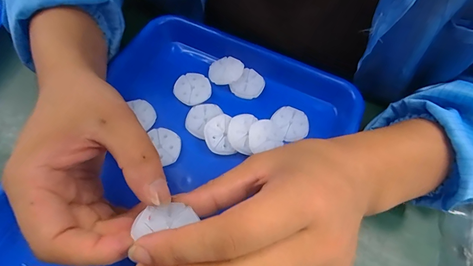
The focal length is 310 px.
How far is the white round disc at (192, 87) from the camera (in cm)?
31.8
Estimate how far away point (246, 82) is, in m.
0.324
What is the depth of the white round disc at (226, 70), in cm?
33.0
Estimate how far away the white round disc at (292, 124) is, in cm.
30.8
